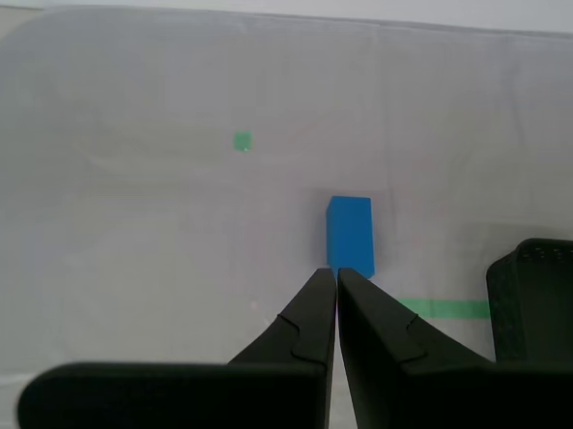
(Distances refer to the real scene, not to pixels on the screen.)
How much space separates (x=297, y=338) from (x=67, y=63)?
52.2 centimetres

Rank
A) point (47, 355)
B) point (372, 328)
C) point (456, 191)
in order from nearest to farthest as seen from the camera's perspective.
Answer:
point (372, 328) → point (47, 355) → point (456, 191)

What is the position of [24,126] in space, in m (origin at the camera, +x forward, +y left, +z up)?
(0.430, 0.292, 0.099)

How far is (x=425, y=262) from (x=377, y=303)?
34.7 cm

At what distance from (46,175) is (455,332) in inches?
18.02

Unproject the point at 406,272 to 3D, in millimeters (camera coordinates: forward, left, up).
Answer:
(394, -126, -62)

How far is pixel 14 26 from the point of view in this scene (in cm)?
48.1

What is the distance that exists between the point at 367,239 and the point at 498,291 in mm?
145

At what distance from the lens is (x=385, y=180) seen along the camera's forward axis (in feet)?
1.413

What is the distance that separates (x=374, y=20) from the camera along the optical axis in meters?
0.513

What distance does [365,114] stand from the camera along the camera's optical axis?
462mm

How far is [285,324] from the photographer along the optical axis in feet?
0.228

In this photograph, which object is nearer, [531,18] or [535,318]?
[535,318]

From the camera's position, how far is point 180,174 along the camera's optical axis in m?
0.418

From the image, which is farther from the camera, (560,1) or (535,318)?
(560,1)

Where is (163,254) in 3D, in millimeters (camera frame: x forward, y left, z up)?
(385, 123, -41)

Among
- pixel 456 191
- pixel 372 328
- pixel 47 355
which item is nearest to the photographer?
pixel 372 328

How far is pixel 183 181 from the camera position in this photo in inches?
16.35

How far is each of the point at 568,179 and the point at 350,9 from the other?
348 mm

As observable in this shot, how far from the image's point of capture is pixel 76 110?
1.448 ft

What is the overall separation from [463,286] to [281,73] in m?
0.328

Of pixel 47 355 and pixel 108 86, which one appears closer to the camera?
pixel 47 355

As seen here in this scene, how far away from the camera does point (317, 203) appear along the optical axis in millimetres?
415
